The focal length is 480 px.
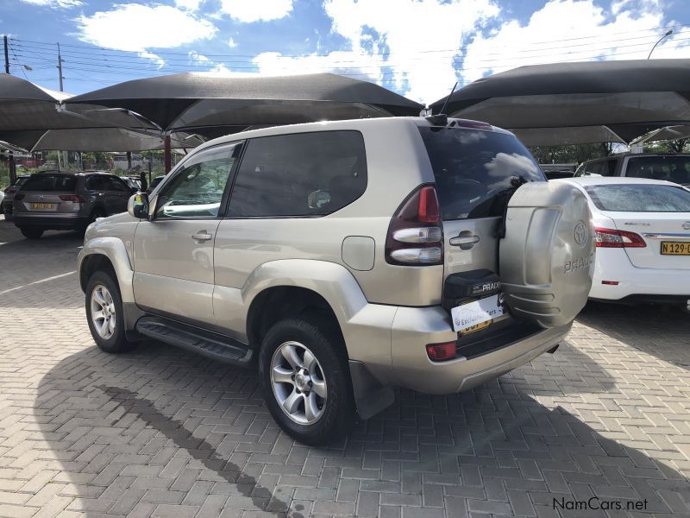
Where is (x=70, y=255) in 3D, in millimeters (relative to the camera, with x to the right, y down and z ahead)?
(-5843, -64, 10258)

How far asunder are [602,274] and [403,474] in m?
3.18

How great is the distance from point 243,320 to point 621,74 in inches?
395

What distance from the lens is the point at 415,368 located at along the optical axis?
7.77 ft

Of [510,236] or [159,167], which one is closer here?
[510,236]

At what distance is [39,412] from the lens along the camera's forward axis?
3.37m

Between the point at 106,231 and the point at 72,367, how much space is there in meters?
1.22

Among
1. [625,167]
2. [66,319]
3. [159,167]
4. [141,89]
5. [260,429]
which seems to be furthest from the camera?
[159,167]

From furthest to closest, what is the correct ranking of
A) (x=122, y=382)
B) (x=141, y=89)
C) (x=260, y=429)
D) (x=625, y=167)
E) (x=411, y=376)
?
1. (x=141, y=89)
2. (x=625, y=167)
3. (x=122, y=382)
4. (x=260, y=429)
5. (x=411, y=376)

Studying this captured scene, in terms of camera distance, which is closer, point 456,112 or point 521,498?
point 521,498

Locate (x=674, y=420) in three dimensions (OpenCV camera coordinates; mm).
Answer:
(2186, 1071, 3195)

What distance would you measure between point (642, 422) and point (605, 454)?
0.58 metres

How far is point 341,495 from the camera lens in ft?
8.05

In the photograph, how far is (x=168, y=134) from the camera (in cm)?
1289

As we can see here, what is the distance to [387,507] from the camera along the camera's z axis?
2.37 meters

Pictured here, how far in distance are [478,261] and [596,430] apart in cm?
148

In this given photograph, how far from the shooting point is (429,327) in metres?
2.30

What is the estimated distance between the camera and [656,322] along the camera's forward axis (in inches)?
210

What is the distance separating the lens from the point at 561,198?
2566 mm

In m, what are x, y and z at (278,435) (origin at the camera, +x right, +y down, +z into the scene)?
(-0.42, 1.11, 3.04)

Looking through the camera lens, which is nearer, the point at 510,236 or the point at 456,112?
the point at 510,236

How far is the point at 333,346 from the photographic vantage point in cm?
265

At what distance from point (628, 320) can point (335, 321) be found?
4.21 m
